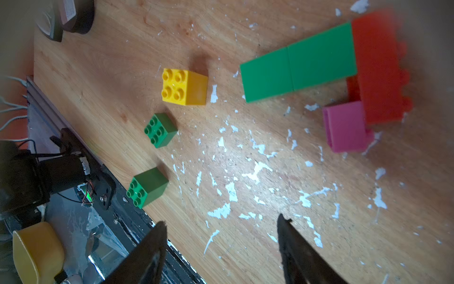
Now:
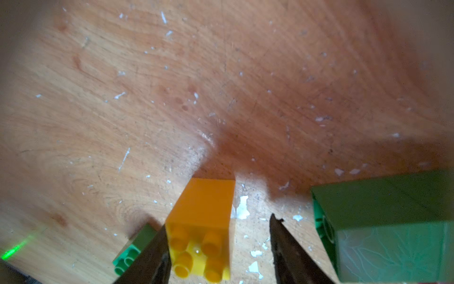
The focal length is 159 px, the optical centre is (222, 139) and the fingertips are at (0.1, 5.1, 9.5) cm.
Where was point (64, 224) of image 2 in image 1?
[125, 120]
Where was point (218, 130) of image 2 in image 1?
[202, 43]
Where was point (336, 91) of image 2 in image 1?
[258, 7]
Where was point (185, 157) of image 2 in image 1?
[186, 63]
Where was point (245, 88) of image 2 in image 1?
[214, 16]
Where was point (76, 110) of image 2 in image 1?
[140, 45]
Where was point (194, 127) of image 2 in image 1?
[191, 44]
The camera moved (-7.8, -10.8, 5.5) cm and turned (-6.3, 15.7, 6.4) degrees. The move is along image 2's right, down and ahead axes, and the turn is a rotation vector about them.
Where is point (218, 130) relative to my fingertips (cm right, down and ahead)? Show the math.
Same point in image 1: (202, 43)
Lens distortion: small, but non-square pixels can throw off triangulation
Estimated depth ~ 9.8 cm
Right of the camera = (x - centre x) * depth / focal length = (218 - 222) * 9.8 / 159 = -0.2 cm
Down from the camera = (y - centre y) * depth / focal length = (130 - 139) * 9.8 / 159 = -0.6 cm
Offset = (right, down, depth) - fingertips = (-0.2, -0.6, 9.8) - (0.1, 5.1, 9.5) = (-0.3, -5.7, 0.3) cm
If I closed now, would that point be between the fingertips? no
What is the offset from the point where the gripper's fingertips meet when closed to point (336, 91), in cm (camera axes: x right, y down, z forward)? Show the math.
Same point in image 1: (258, 7)
Lens distortion: small
With the camera's turn undone = (258, 7) rotated by (6.3, -15.7, -6.4) degrees = (198, -25)
Shift in x = 198 - 336 = -138 px
Pixels from centre = 198 - 222 = -24 px
Depth = (focal length * move right - pixels from centre * move ahead) / shift = (159 * (-7.8) - (-24) * 5.5) / (-138) = (-1240.2 - (-132)) / (-138) = -1108.2 / (-138) = 8.0 cm
Right of the camera ~ 5.8 cm
Down from the camera ~ -2.2 cm
Offset = (right, down, depth) - fingertips = (5.8, -2.2, 8.0) - (0.1, 5.1, 9.5) = (5.7, -7.3, -1.5) cm
If I closed now, would that point be between the fingertips? no
